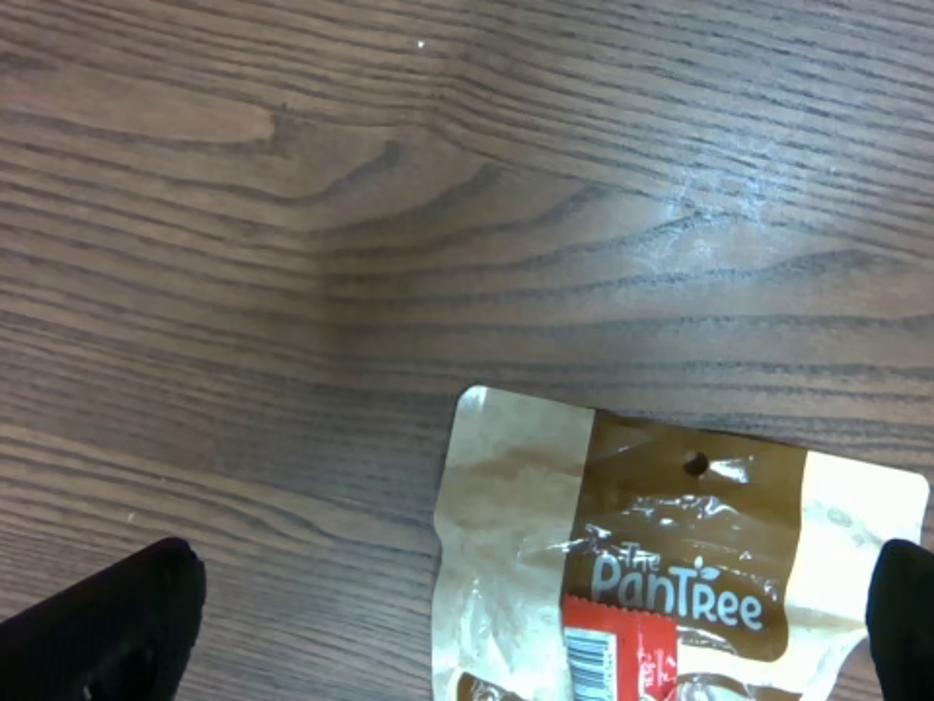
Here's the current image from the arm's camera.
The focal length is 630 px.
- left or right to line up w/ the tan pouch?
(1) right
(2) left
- 1
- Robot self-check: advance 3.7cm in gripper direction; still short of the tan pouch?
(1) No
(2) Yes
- 2
